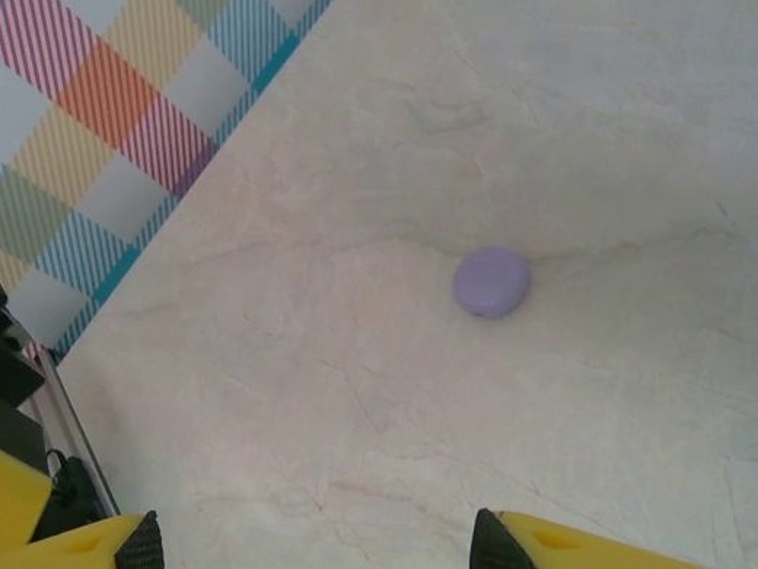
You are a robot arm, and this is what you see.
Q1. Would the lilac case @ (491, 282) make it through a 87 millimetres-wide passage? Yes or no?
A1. Yes.

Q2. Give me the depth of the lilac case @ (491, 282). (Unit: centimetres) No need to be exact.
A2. Roughly 37 centimetres from the viewpoint.

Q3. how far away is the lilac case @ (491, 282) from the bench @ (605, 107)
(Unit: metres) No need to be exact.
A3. Just about 0.16 metres.

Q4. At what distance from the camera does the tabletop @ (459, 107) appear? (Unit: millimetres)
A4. It's roughly 483 millimetres from the lens.

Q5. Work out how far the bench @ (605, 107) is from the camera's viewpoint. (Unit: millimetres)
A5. The bench @ (605, 107) sits about 400 millimetres away.

